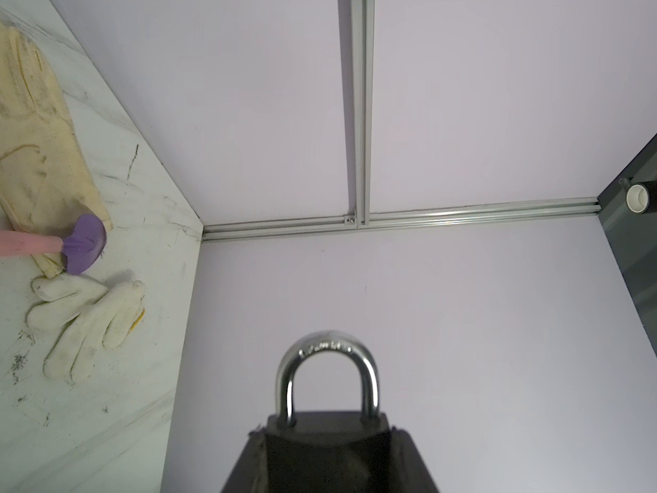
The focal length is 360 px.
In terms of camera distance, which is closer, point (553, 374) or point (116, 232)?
point (116, 232)

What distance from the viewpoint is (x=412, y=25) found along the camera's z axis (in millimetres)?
489

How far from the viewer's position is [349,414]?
0.099 meters

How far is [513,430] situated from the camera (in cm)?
66.8

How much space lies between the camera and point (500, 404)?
689 millimetres

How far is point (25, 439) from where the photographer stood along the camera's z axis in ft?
1.230

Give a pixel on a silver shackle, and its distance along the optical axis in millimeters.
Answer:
[285, 387], 95 millimeters

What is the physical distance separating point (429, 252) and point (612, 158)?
1.324 feet

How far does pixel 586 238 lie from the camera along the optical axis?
32.32 inches

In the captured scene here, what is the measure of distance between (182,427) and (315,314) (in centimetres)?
34.1

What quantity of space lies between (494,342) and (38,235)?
76.9 centimetres

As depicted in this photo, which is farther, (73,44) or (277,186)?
(277,186)

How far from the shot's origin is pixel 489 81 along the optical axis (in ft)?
1.857

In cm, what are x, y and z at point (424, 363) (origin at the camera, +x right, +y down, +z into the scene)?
(19.8, 22.7, 73.5)

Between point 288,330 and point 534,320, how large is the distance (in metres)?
0.526

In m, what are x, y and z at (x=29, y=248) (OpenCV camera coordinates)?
(-0.303, 0.002, 0.367)

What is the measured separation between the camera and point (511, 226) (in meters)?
0.850

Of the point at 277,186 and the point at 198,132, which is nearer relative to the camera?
the point at 198,132
